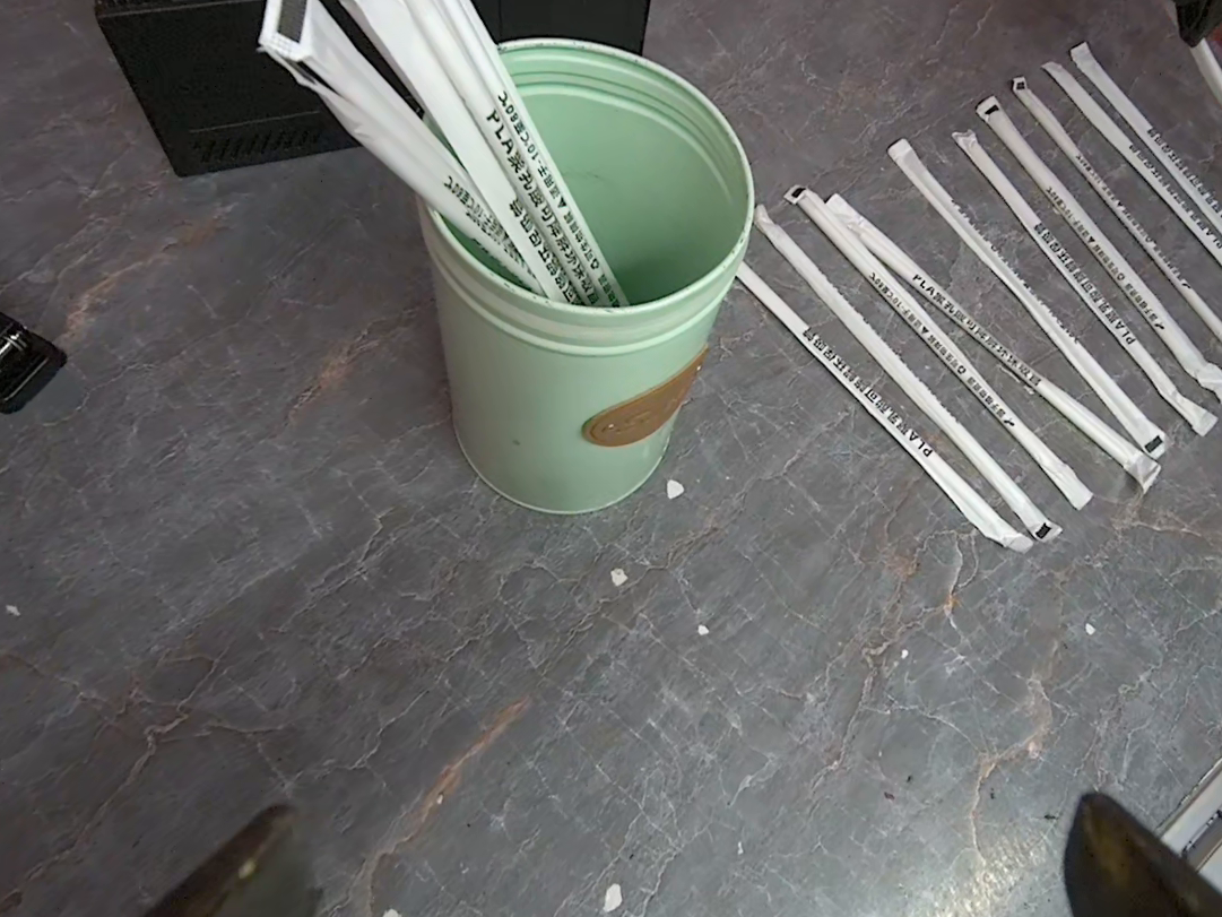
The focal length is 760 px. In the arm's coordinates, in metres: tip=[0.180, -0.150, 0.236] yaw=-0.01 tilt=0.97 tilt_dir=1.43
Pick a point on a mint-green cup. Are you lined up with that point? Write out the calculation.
Mint-green cup: pixel (571, 380)
Going straight down, the gripper lands at: (573, 839)
Error right in the picture ≈ -0.016 m
Error up in the picture ≈ 0.121 m
Picture right, in the arm's axes = (cos(yaw), sin(yaw)) = (cos(-0.01), sin(-0.01)) = (1.000, -0.010)
Picture up, in the arm's axes = (-sin(yaw), cos(yaw)) = (0.010, 1.000)
Move = error right × picture right + error up × picture up = -0.016 × (1.000, -0.010) + 0.121 × (0.010, 1.000) = (-0.015, 0.121) m
New position = tip + move = (0.180, -0.150) + (-0.015, 0.121) = (0.165, -0.029) m
Distance to move = √((-0.015)² + 0.121²) = 0.122 m
Lined up (within 0.02 m)? 0.122 ≥ 0.02, so no
